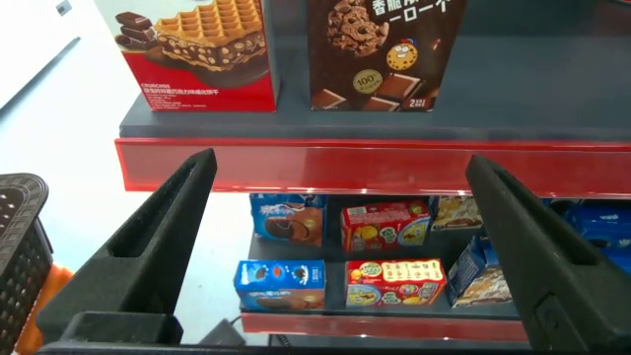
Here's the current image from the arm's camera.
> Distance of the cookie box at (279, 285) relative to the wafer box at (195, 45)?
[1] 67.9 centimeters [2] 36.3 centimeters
2
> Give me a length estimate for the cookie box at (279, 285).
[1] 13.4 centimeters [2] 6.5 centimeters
1
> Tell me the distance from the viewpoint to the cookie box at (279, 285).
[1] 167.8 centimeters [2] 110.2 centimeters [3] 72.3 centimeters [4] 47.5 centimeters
4
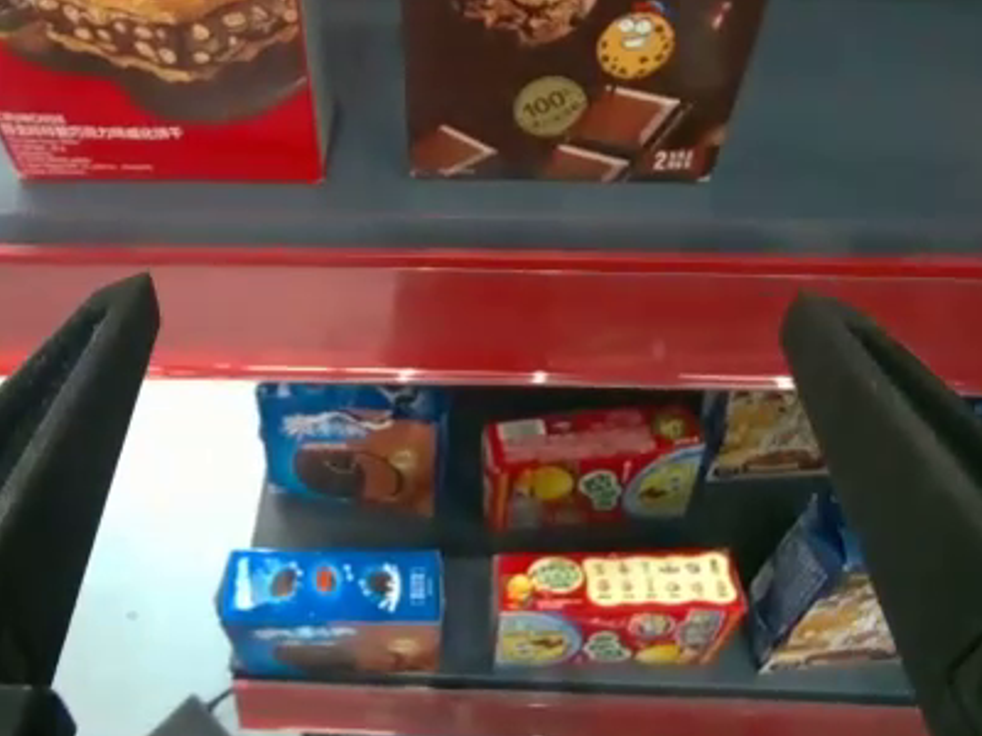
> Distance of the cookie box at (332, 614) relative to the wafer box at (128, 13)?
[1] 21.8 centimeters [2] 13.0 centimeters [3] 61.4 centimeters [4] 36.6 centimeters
4
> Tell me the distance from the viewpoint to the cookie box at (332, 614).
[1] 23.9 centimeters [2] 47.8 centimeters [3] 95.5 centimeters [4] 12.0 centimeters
2
